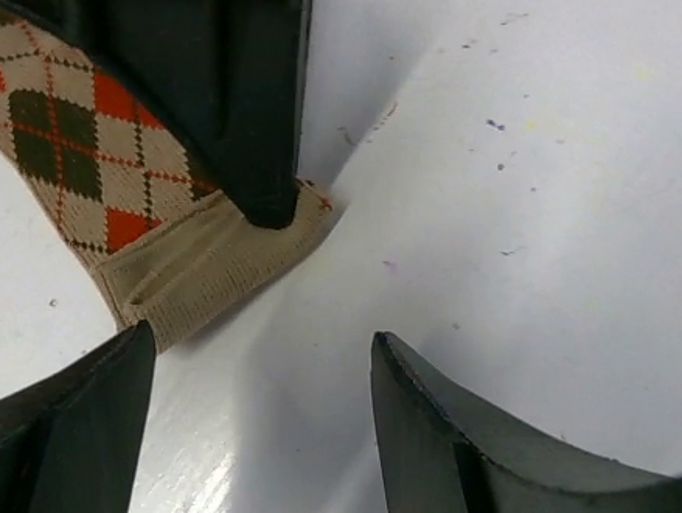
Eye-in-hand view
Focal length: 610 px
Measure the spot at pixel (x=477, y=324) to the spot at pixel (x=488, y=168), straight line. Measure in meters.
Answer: 0.055
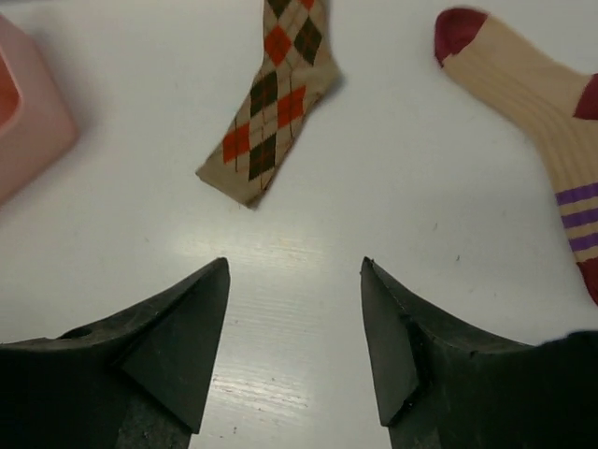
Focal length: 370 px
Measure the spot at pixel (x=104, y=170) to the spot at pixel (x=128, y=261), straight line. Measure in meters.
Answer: 0.122
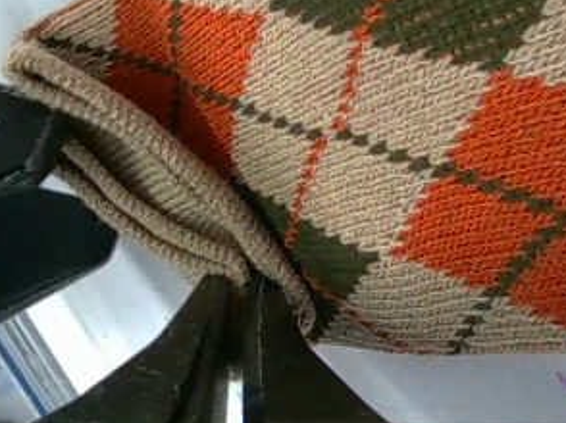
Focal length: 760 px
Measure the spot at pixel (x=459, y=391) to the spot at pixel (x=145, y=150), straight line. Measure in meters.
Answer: 0.068
